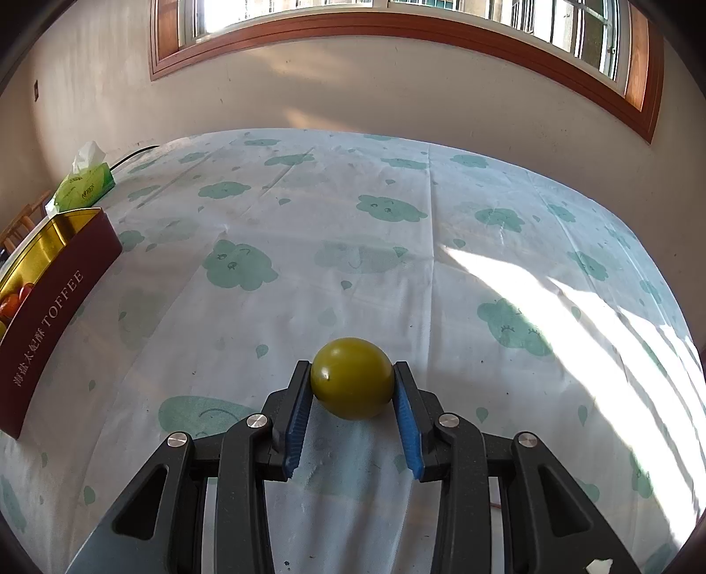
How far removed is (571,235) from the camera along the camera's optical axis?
0.809 feet

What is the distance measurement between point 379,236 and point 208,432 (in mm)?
180

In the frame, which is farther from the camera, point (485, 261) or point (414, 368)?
point (485, 261)

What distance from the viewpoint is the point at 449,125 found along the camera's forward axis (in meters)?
0.505

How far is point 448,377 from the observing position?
0.134m

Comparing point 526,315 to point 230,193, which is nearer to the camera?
point 526,315

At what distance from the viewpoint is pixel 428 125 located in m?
0.521

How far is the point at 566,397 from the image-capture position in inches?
4.73

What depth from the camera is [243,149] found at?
0.364 metres

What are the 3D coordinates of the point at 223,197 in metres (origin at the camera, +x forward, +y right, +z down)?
(0.256, -0.138, -0.111)

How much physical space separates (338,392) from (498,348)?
0.104 metres

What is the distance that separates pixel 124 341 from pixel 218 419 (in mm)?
97

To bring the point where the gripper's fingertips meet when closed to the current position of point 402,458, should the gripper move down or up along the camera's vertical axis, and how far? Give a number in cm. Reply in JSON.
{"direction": "down", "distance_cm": 3.5}

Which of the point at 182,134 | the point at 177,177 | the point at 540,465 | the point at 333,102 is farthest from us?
the point at 182,134

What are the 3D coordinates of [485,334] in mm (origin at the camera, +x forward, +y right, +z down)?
(152, 83, 21)

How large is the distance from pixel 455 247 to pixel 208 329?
0.623 ft

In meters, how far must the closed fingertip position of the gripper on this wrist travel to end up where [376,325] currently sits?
0.036

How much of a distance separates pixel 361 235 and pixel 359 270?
40 mm

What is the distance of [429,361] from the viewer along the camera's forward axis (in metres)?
0.140

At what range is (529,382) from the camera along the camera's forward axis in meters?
0.129

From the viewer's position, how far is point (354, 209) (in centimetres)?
23.6

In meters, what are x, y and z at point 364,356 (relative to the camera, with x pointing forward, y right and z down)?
(0.106, 0.006, 0.022)

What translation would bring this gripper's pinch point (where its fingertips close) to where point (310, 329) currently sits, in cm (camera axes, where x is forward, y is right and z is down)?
(2.3, -2.4, -2.0)

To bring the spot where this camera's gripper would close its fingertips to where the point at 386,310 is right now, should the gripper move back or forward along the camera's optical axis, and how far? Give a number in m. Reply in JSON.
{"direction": "forward", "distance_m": 0.033}

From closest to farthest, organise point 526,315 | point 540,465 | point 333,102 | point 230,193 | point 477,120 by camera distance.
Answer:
1. point 540,465
2. point 526,315
3. point 230,193
4. point 477,120
5. point 333,102

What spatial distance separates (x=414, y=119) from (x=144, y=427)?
0.696m

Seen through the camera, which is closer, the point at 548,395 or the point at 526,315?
the point at 548,395
